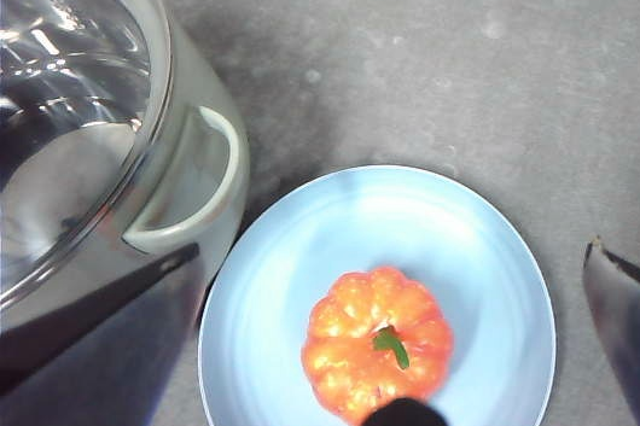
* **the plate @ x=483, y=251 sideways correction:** right: 6 cm
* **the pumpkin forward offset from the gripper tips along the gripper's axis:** 11 cm
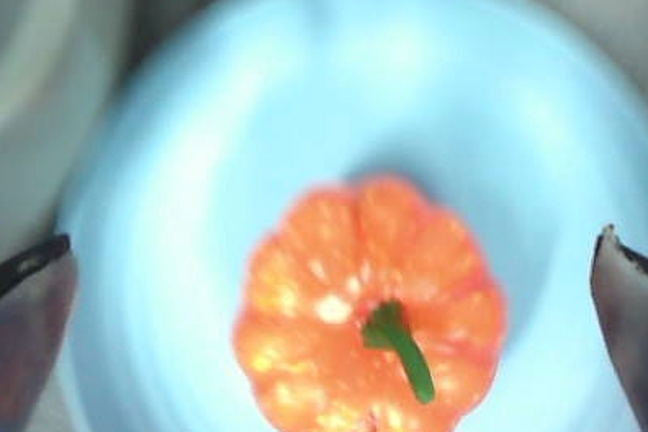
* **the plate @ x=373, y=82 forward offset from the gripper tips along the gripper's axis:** 14 cm
